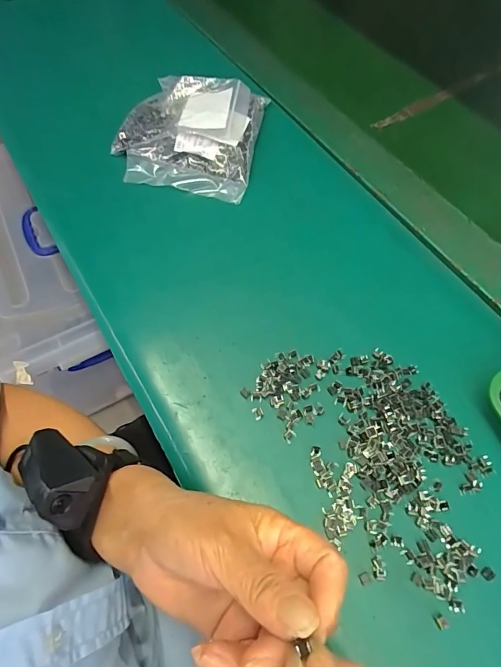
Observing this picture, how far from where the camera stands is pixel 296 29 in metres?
0.875

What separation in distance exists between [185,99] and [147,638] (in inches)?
20.27

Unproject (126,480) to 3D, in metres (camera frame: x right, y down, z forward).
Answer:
(-0.078, 0.093, 0.251)

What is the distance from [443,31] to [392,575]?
1.315 metres

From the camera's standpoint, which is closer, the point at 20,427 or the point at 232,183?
the point at 20,427

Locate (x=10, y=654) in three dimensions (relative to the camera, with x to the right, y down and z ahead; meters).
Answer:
(-0.108, 0.144, 0.179)

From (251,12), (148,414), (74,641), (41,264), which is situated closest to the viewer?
(74,641)

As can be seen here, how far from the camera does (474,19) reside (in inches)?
41.09

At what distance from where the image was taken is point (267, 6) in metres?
0.766

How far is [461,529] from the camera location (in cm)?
26.8

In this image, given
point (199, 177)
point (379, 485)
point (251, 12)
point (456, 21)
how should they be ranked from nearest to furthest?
point (379, 485), point (199, 177), point (251, 12), point (456, 21)

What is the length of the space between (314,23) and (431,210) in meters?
0.770

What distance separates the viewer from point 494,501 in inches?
10.84

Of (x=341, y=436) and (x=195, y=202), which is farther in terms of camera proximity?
(x=195, y=202)

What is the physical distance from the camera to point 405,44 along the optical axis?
1063 mm

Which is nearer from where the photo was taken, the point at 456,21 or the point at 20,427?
the point at 20,427

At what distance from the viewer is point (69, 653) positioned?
0.205m

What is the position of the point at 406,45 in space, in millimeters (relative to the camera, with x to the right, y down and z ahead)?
(418, -770, 1063)

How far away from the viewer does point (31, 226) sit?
854 mm

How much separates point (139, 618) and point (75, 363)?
0.510 m

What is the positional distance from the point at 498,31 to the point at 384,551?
1.356 meters

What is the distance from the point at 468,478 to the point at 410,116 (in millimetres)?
413

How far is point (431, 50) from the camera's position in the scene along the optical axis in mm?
1088
